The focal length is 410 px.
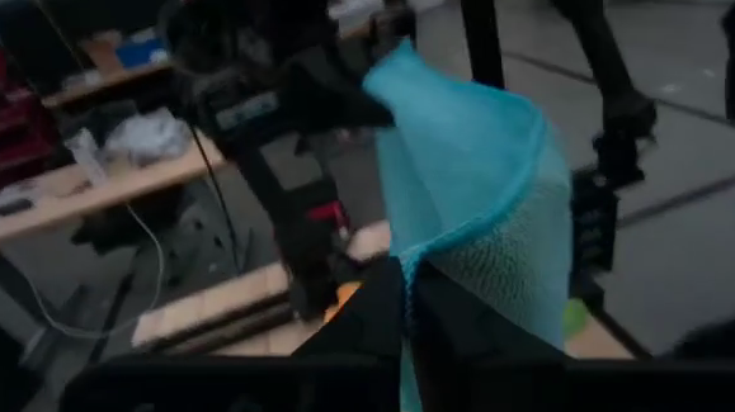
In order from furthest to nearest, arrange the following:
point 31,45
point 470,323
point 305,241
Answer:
point 31,45
point 305,241
point 470,323

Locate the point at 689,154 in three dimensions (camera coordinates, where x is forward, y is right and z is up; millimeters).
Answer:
(2210, 1769, 286)

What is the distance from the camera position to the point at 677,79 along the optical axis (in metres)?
2.690

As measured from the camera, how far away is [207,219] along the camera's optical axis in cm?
243.8

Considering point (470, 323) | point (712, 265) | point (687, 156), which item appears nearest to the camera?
point (470, 323)

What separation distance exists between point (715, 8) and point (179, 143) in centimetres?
432.1

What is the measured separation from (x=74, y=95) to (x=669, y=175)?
11.733 ft

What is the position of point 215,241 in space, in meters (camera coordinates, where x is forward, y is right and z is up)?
(2.400, -0.887, -0.207)

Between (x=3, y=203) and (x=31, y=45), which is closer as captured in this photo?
(x=3, y=203)

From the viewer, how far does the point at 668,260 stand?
1710 millimetres

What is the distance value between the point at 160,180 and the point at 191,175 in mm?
123

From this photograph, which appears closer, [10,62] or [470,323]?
[470,323]

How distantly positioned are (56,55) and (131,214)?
4.727ft

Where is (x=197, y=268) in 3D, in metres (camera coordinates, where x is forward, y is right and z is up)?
(2.247, -0.929, -0.340)

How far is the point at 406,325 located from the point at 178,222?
2.533 m

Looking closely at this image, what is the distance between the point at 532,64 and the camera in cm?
340.9

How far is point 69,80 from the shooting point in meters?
2.735

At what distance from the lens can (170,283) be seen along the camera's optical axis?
2.215 meters

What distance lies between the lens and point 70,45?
263.6 centimetres

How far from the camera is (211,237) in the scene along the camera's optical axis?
242.6cm

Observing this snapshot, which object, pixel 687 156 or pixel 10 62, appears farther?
pixel 10 62

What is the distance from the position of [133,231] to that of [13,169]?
120.4 centimetres

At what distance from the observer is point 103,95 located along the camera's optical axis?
2713 mm
